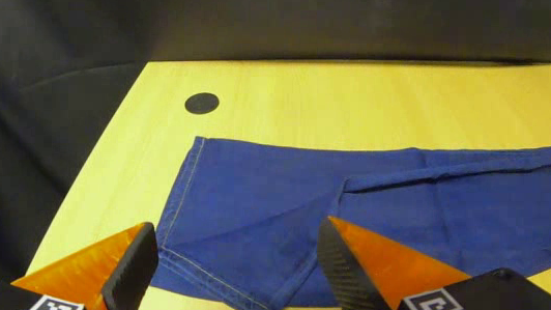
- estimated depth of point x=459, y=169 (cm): 36.2
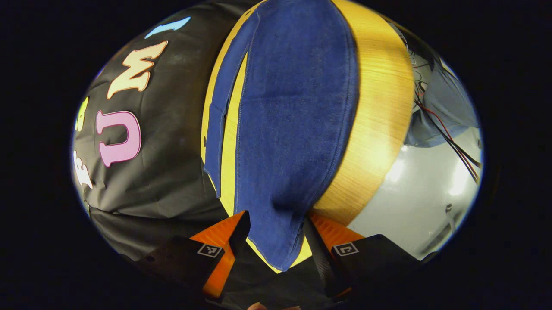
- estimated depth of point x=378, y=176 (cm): 8.6
